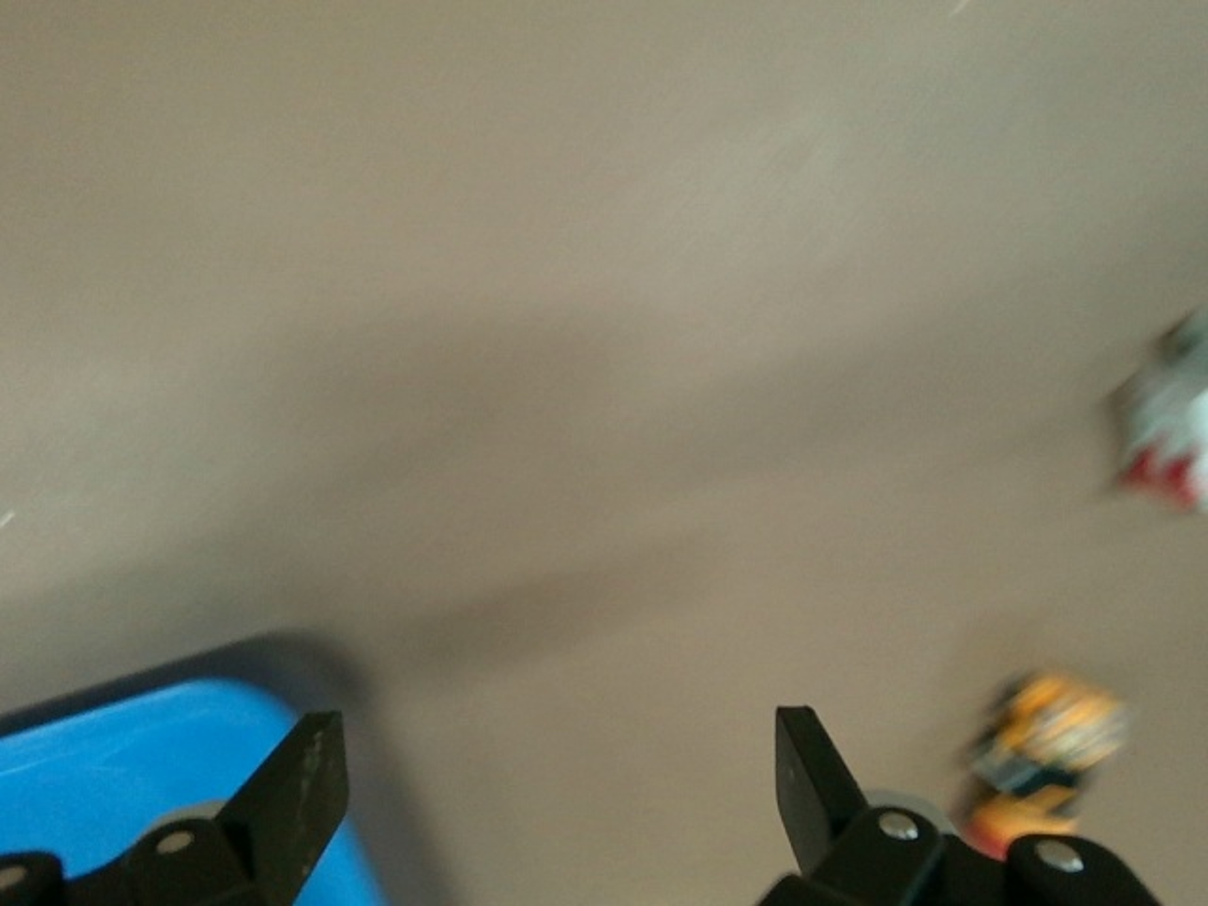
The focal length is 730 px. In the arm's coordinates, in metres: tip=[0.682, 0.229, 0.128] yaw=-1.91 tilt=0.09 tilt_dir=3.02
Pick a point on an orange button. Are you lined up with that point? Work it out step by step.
Orange button: at (1048, 746)
Where the gripper would land: (571, 539)
Gap right in the image: about 0.193 m
Gap up in the image: about -0.086 m
Image right, in the arm's axes = (cos(yaw), sin(yaw)) = (cos(-1.91), sin(-1.91)) = (-0.333, -0.943)
Image up, in the arm's axes = (-sin(yaw), cos(yaw)) = (0.943, -0.333)
Move = gap right * image right + gap up * image up = 0.193 * (-0.333, -0.943) + (-0.086) * (0.943, -0.333) = (-0.145, -0.153) m
Target = tip + move = (0.682, 0.229) + (-0.145, -0.153) = (0.537, 0.076) m
Distance to move = sqrt((-0.145)^2 + (-0.153)^2) = 0.211 m
Lined up (within 0.02 m)? 0.211 >= 0.02, so no
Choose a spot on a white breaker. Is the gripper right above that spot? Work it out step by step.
White breaker: at (1171, 425)
Where the gripper would land: (571, 539)
Gap right in the image: about 0.226 m
Gap up in the image: about 0.046 m
Image right, in the arm's axes = (cos(yaw), sin(yaw)) = (cos(-1.91), sin(-1.91)) = (-0.333, -0.943)
Image up, in the arm's axes = (-sin(yaw), cos(yaw)) = (0.943, -0.333)
Move = gap right * image right + gap up * image up = 0.226 * (-0.333, -0.943) + 0.046 * (0.943, -0.333) = (-0.032, -0.228) m
Target = tip + move = (0.682, 0.229) + (-0.032, -0.228) = (0.650, 0.001) m
Distance to move = sqrt((-0.032)^2 + (-0.228)^2) = 0.230 m
Lined up (within 0.02 m)? 0.230 >= 0.02, so no
